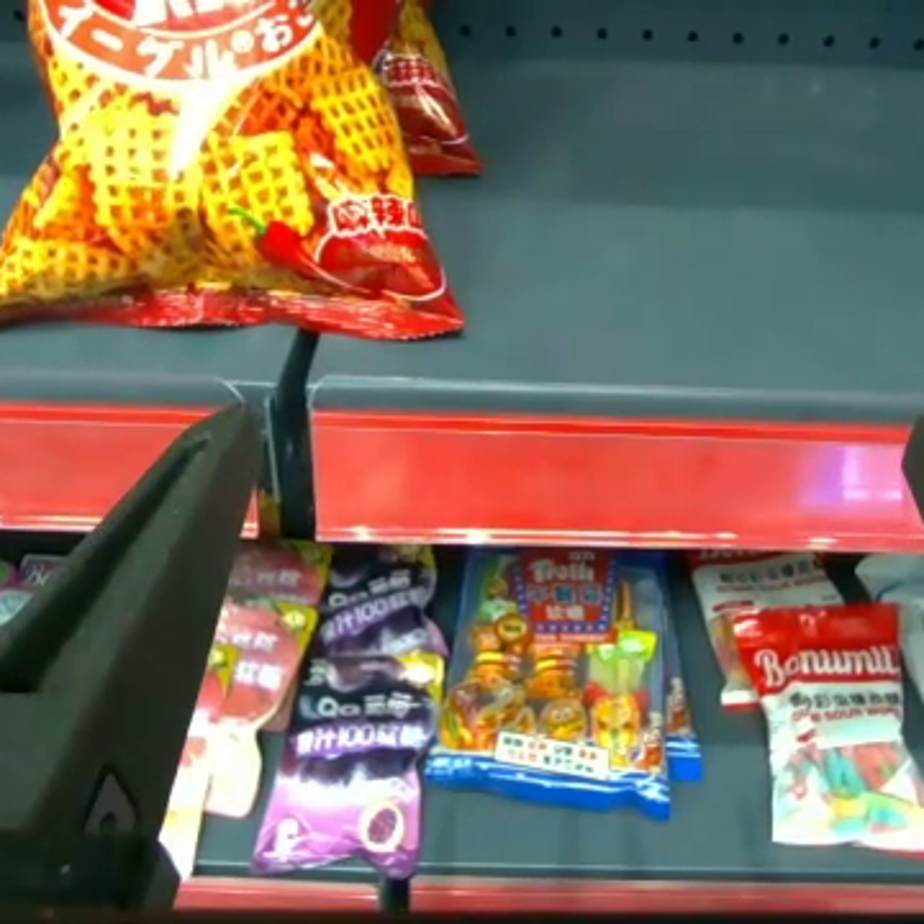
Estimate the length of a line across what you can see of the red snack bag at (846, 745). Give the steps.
Actual span ≈ 14.1 cm
Opposite edges: (821, 607), (865, 846)
Apparent span = √((865 − 821)² + (846 − 607)²) = 243 px
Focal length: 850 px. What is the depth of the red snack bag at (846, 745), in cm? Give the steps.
Distance from the camera = focal length × actual span ÷ apparent span = 850 × 14.1 ÷ 243 = 49.3 cm
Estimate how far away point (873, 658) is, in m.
0.523
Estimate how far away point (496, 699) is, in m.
0.490
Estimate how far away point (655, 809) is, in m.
0.468
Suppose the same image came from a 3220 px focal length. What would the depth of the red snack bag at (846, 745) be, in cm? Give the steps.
Distance from the camera = focal length × actual span ÷ apparent span = 3220 × 14.1 ÷ 243 = 186.8 cm
